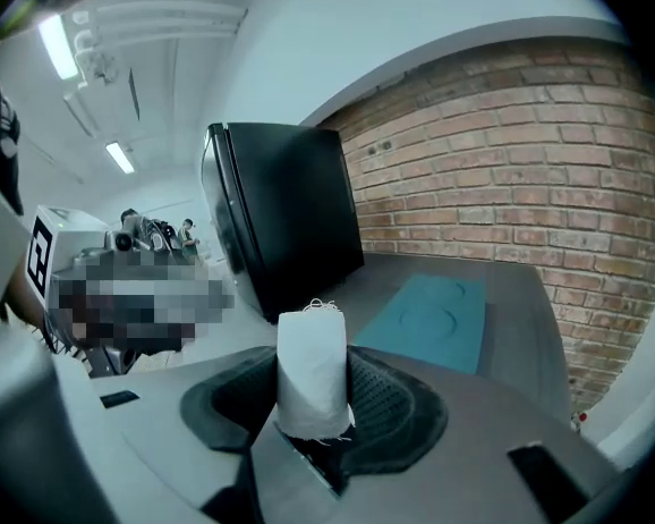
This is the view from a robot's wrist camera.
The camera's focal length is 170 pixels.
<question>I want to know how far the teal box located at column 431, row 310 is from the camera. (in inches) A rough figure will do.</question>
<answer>9 in</answer>
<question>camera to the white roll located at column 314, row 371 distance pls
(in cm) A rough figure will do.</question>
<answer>8 cm</answer>
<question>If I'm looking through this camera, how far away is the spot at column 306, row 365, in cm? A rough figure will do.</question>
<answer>8 cm</answer>
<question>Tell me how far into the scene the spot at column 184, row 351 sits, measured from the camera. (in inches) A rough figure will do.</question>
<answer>13 in</answer>
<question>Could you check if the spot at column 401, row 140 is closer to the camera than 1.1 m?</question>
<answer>yep</answer>
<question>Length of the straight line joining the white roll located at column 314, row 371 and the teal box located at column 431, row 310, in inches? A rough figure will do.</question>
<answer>9 in</answer>
